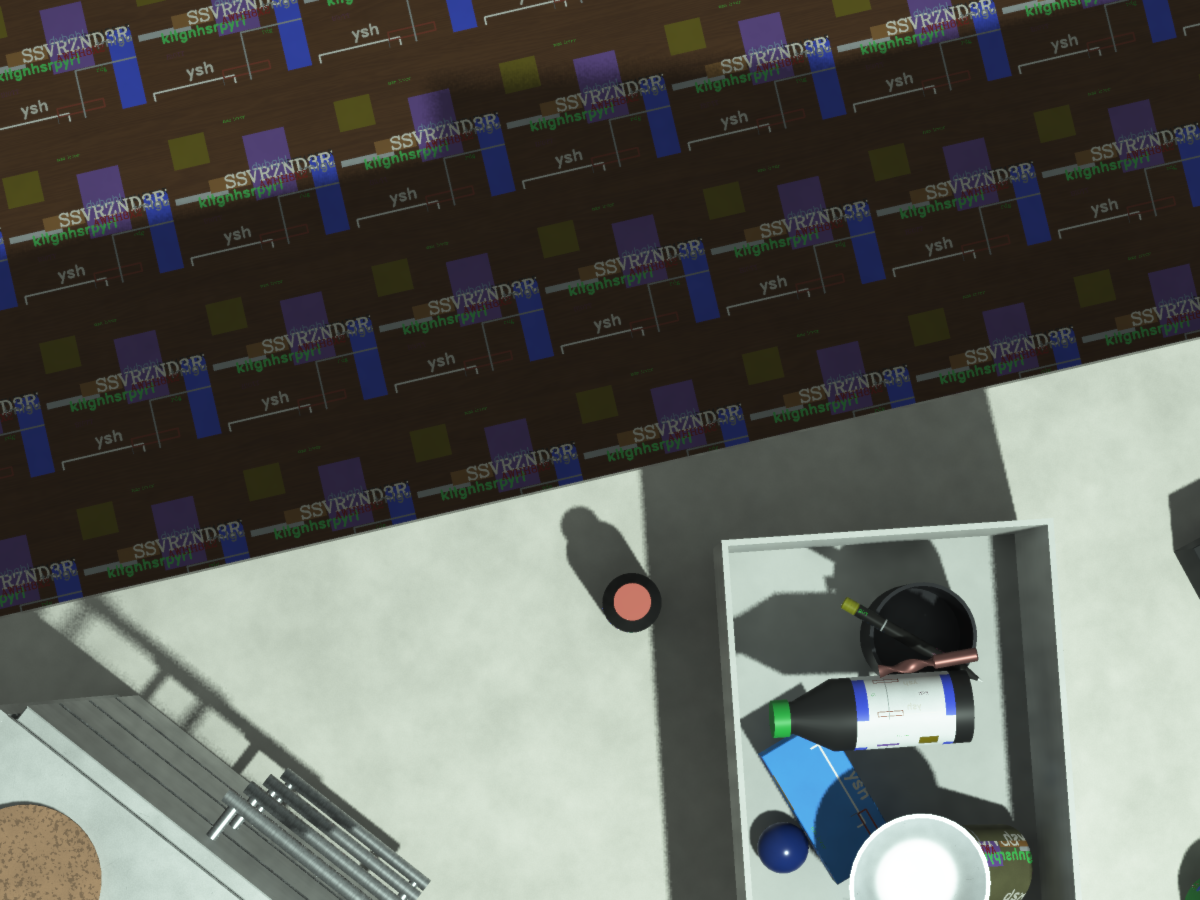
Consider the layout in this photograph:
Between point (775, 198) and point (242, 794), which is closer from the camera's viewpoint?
point (242, 794)

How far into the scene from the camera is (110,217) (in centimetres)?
361.7

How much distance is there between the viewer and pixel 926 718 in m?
2.698

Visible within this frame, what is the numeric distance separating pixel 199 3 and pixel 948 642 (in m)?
1.231

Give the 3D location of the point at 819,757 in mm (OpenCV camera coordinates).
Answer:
(180, 253, 2794)

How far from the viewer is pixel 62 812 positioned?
229.4 centimetres

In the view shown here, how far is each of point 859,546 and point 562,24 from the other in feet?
3.152

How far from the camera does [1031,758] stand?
286.2cm

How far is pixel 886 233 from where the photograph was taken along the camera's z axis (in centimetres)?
361.5

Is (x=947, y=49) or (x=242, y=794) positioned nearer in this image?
(x=242, y=794)

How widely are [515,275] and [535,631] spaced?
814 millimetres

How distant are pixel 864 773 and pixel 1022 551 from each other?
0.756 ft

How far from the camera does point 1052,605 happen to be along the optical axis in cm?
266.2

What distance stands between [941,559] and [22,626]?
2.556 feet

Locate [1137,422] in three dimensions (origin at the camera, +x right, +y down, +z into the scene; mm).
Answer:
(456, -23, 2883)

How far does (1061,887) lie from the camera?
272.2 cm

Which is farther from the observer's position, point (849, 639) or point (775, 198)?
point (775, 198)

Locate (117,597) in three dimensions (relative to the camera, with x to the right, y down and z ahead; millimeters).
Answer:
(-408, 125, 2876)

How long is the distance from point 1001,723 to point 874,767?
11.3 centimetres

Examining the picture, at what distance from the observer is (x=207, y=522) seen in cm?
359.8

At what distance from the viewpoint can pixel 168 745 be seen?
2685 mm
